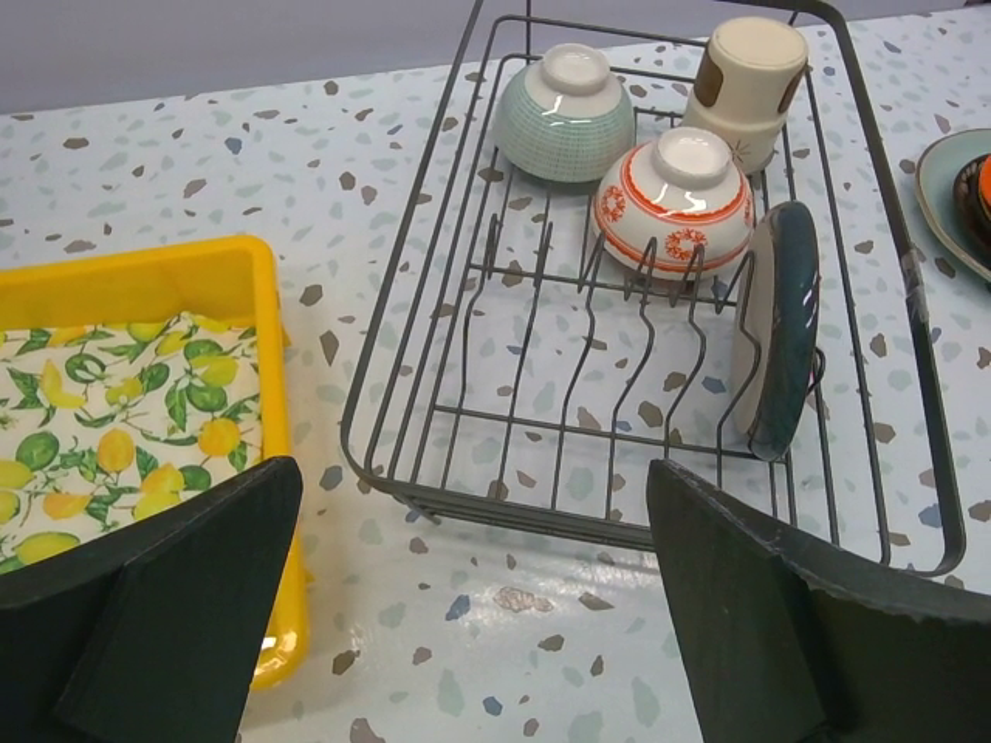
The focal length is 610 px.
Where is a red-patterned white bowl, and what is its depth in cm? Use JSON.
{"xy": [675, 189], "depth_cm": 37.8}
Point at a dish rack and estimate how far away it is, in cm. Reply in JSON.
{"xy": [528, 370], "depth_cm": 39.2}
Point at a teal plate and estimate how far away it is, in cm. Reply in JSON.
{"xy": [937, 169], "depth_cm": 47.9}
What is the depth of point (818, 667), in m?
0.070
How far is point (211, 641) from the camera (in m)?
0.103
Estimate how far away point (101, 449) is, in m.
0.324
